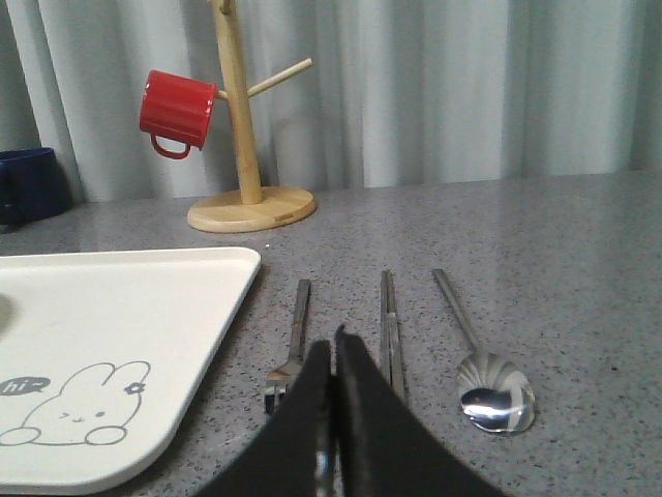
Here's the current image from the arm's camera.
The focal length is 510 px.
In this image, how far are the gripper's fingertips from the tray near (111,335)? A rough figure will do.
About 28 centimeters.
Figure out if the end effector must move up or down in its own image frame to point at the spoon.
Down.
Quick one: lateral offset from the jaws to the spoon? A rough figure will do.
8 centimeters right.
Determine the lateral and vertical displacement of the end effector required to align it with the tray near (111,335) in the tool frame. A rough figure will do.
15 centimeters left / 12 centimeters down.
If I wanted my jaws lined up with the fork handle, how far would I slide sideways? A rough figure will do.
2 centimeters left.
